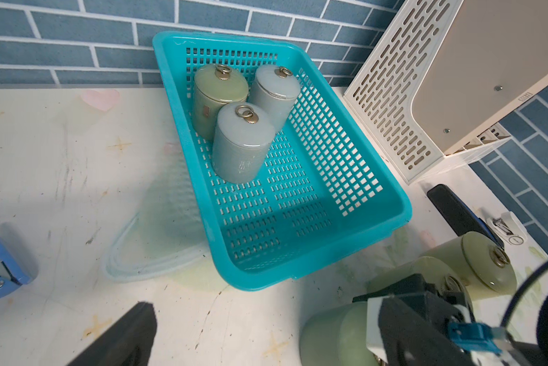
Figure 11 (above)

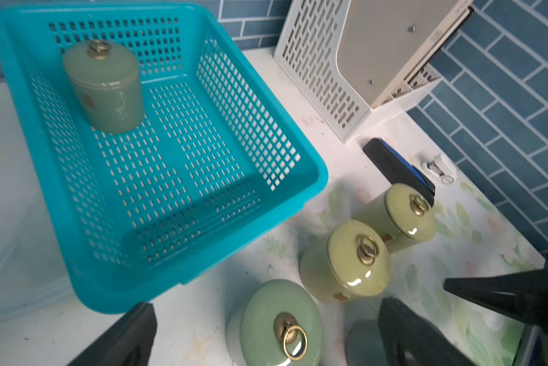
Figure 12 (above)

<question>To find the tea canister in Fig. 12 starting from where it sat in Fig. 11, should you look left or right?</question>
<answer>Left.</answer>
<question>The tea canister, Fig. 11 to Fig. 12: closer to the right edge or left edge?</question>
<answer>Left edge.</answer>
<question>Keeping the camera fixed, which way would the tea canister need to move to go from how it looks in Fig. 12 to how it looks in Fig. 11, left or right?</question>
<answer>Right.</answer>
